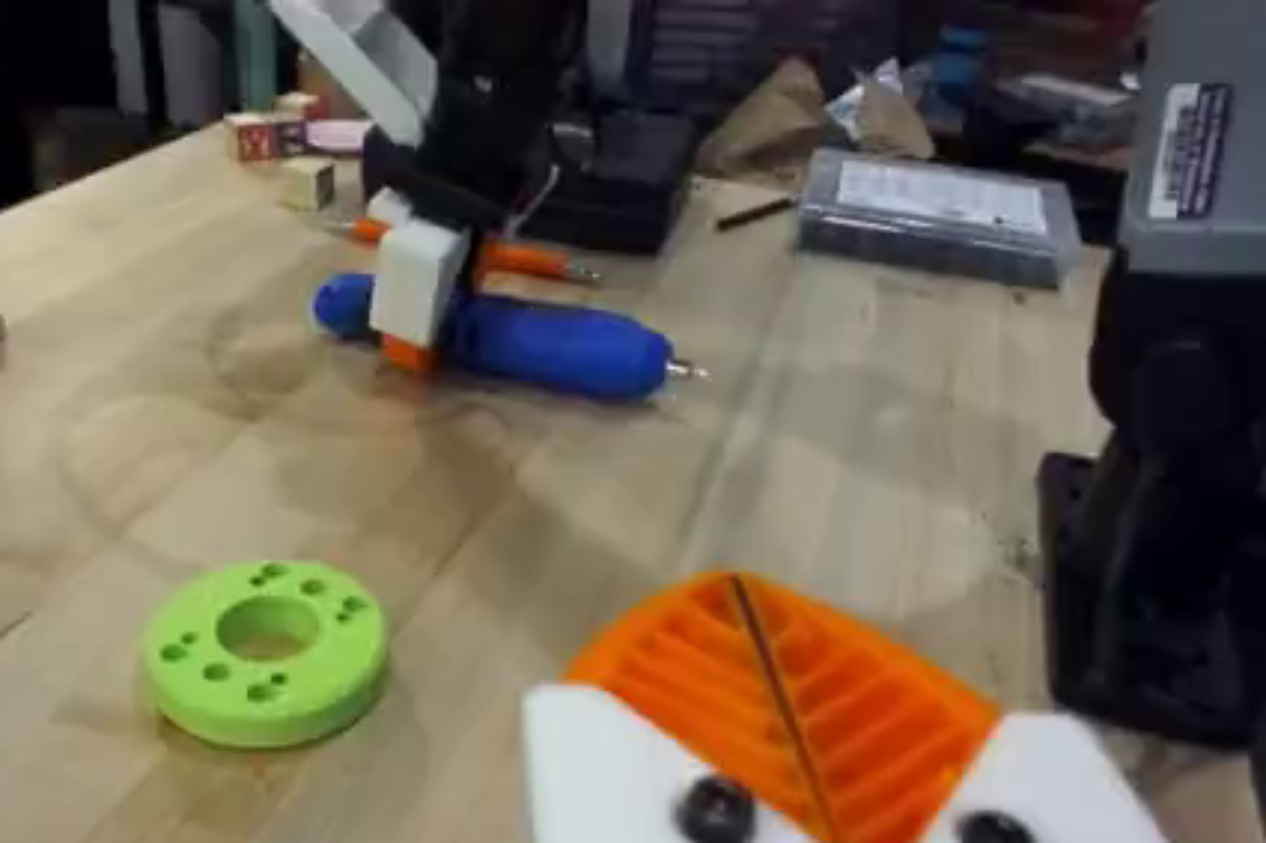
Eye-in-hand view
Measure the width of the lime-green disc from the image. Answer: 8.5 centimetres.
Next: the screwdriver at pixel (x=528, y=254) or the lime-green disc, which is closer to the camera? Answer: The lime-green disc.
